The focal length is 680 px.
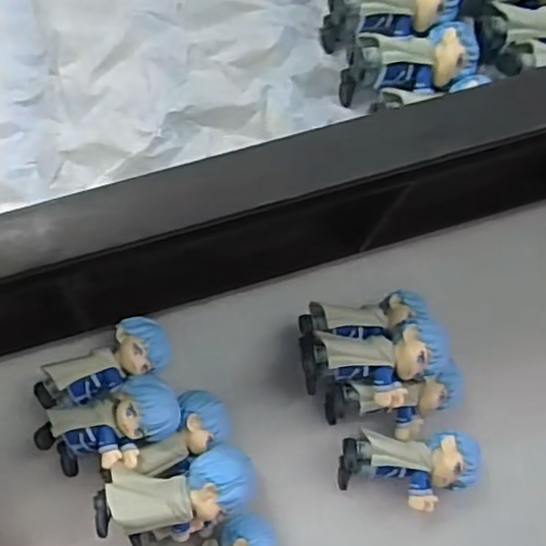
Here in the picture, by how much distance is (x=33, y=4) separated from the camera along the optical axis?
332mm

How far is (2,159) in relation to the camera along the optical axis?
306mm

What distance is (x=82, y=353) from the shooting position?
304 mm

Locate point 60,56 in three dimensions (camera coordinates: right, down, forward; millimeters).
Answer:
(-99, -98, 323)

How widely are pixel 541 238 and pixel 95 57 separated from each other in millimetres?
237

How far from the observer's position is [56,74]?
0.324m

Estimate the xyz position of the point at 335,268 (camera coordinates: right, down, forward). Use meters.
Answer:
(0.030, 0.000, 0.352)

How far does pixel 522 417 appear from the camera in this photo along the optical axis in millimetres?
347

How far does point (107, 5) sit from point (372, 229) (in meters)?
0.162

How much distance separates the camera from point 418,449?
306 millimetres

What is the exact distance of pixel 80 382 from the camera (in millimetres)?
293

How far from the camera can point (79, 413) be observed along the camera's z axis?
283 mm

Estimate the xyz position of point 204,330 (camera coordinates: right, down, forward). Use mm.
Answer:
(-34, 30, 333)

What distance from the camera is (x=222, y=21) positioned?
341 mm
